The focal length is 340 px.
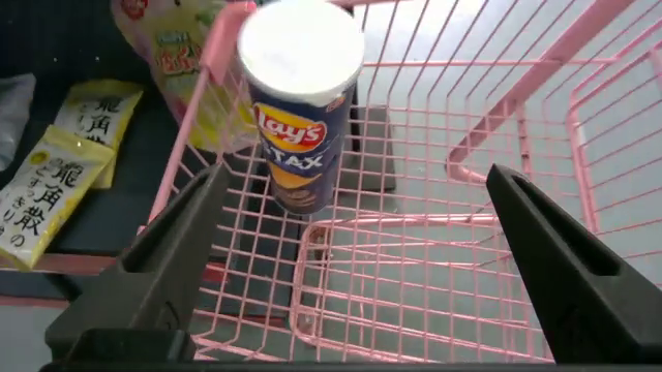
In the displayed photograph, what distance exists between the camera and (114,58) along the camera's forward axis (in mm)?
521

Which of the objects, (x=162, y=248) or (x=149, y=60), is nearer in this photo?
(x=162, y=248)

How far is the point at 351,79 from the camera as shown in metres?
0.183

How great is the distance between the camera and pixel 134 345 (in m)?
0.060

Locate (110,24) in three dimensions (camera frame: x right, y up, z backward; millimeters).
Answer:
(-304, 225, -463)

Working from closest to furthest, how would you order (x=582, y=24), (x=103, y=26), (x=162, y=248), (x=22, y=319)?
(x=162, y=248)
(x=582, y=24)
(x=103, y=26)
(x=22, y=319)

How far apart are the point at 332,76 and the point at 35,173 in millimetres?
536

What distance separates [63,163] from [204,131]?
227mm

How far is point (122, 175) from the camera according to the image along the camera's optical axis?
514mm

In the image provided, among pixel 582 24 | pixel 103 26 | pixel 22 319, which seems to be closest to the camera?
pixel 582 24

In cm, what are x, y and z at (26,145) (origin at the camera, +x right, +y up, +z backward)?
(-49.4, 7.0, -54.8)

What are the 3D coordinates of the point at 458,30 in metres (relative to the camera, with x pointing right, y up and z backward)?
(0.468, 0.585, -1.258)

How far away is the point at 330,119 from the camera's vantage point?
20.5 centimetres

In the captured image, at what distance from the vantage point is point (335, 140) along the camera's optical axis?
0.238 meters

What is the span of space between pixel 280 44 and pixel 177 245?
0.138 metres

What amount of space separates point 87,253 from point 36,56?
330mm

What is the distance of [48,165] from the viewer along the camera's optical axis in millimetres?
501

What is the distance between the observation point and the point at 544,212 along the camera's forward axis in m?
0.098

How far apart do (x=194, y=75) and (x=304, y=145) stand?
279 millimetres

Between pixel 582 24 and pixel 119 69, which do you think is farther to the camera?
pixel 119 69

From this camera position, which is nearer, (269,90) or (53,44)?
(269,90)

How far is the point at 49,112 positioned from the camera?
0.573 meters
